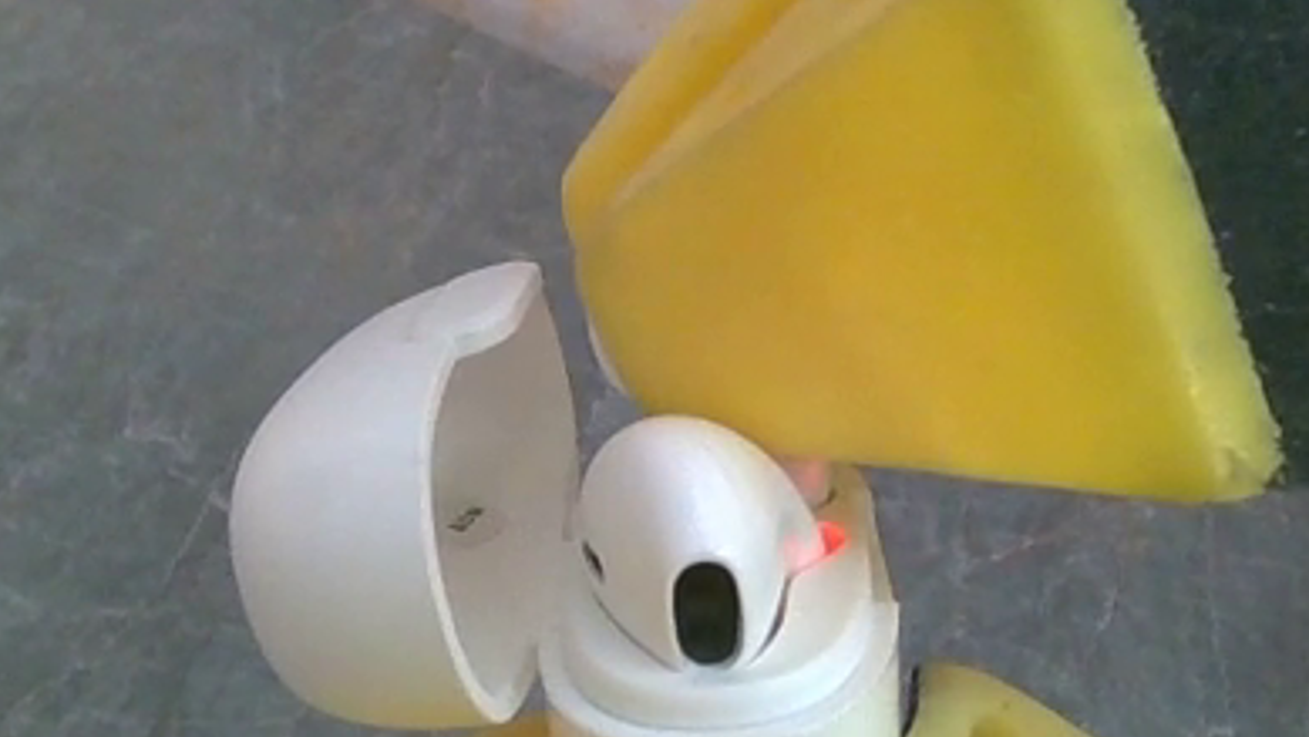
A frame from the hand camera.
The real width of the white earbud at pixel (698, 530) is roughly 1.3 cm.
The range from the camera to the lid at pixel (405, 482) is 6.8 cm.
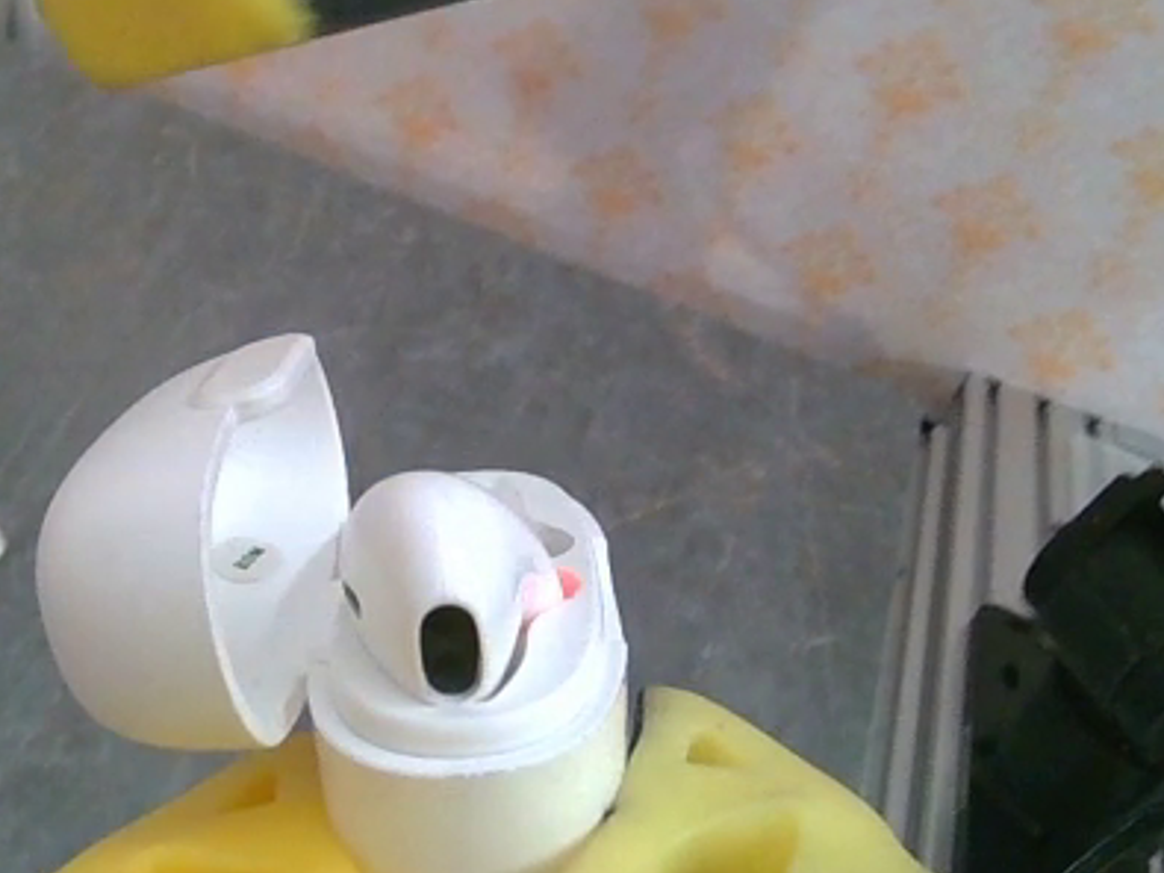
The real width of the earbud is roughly 1.3 cm.
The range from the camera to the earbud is 6.8 cm.
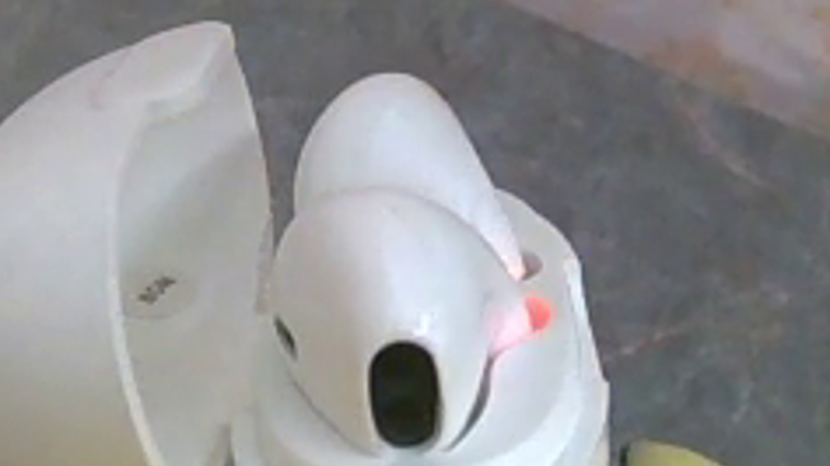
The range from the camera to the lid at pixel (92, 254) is 6.8 cm.
